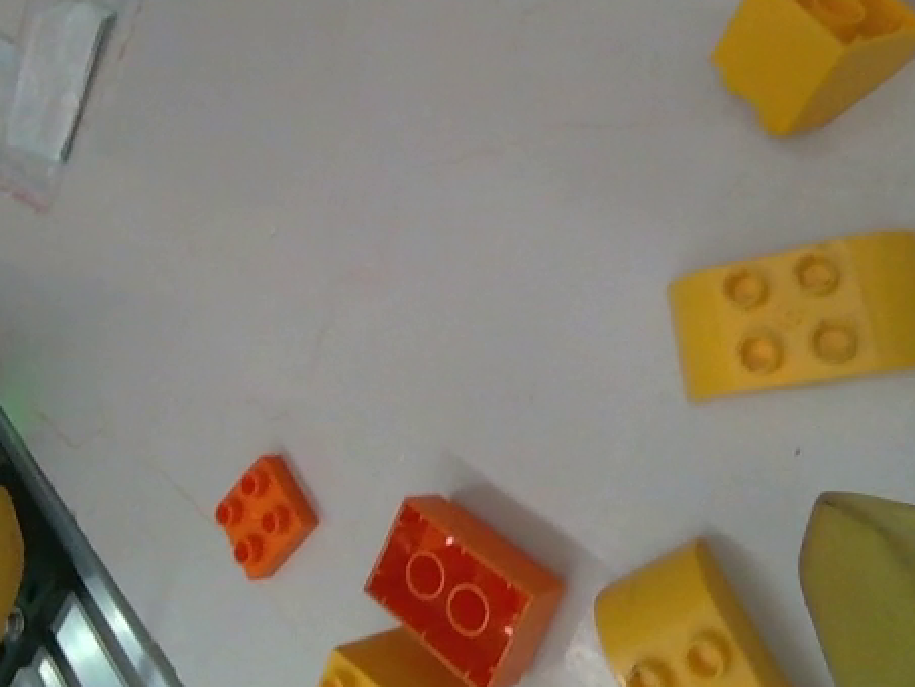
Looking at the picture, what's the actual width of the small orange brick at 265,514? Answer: 3.3 cm.
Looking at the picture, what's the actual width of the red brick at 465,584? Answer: 3.6 cm.
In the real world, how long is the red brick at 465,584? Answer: 5.1 cm.
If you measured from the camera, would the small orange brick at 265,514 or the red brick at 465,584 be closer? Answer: The red brick.
